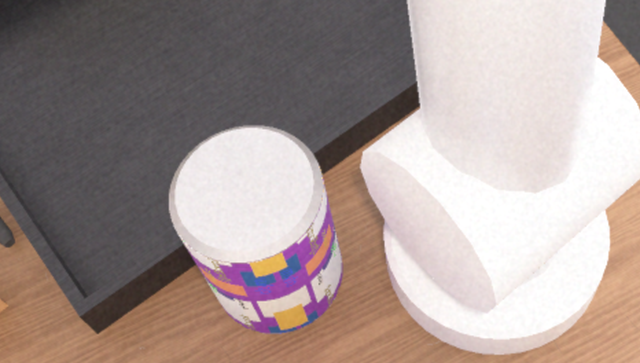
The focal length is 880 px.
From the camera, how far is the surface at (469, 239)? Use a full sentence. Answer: From where the picture was taken, the surface at (469, 239) is about 366 mm away.
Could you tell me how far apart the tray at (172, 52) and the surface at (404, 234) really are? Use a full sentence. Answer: The distance from the tray at (172, 52) to the surface at (404, 234) is 242 mm.
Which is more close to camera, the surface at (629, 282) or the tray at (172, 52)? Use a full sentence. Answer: Measured from the camera, the closer of the surface at (629, 282) and the tray at (172, 52) is the surface at (629, 282).
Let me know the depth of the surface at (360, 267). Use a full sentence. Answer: Along the camera's viewing axis, the surface at (360, 267) is 518 mm out.
